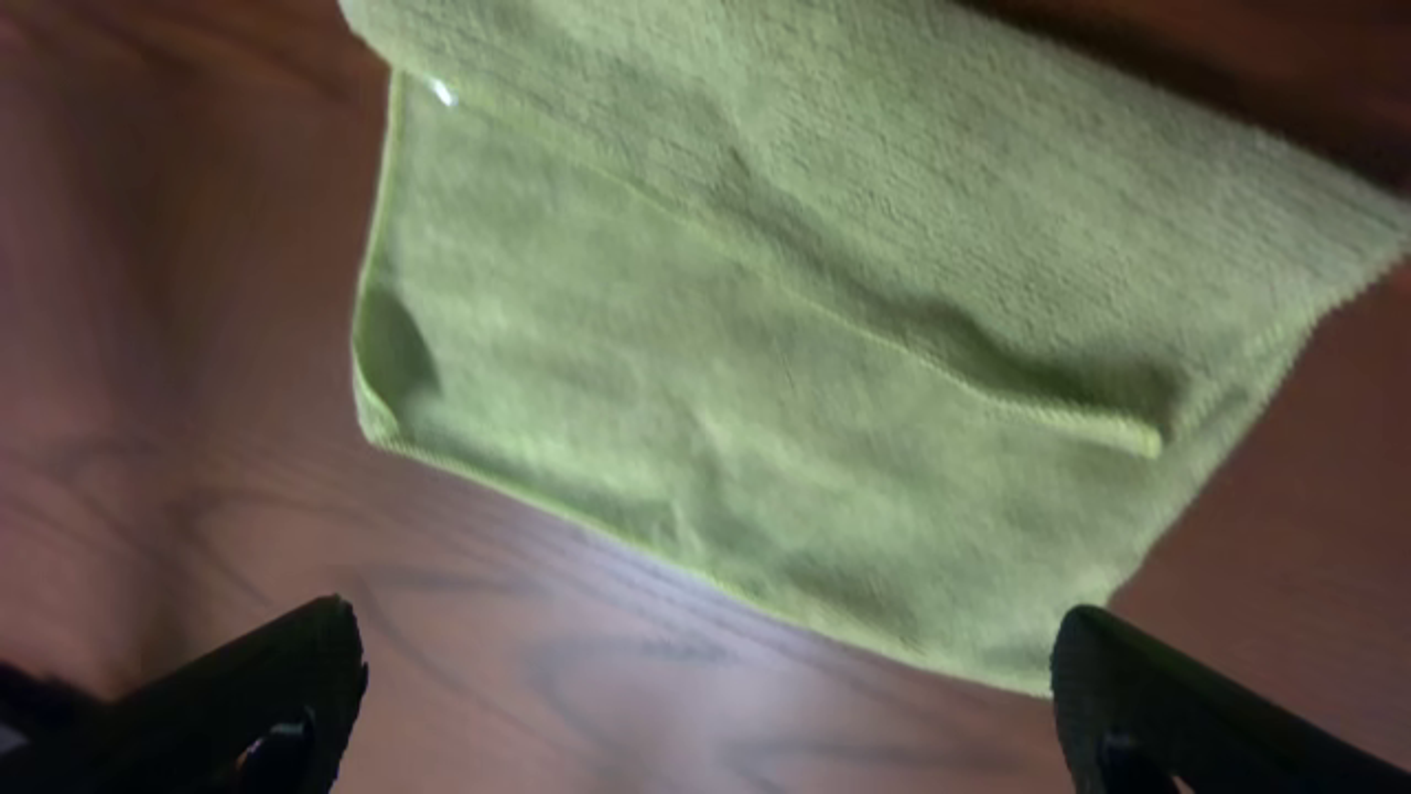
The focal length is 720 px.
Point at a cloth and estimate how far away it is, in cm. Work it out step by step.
Pixel: (845, 298)
Opposite edges: (392, 110), (1219, 458)
Apparent size = √((1219 - 392)² + (458 - 110)²) = 897 px
Actual size ≈ 30.1 cm
Depth = focal length · actual size / apparent size = 720 · 30.1 / 897 = 24.2 cm
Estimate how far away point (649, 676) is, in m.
0.296
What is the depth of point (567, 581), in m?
0.297
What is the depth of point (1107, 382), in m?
0.212
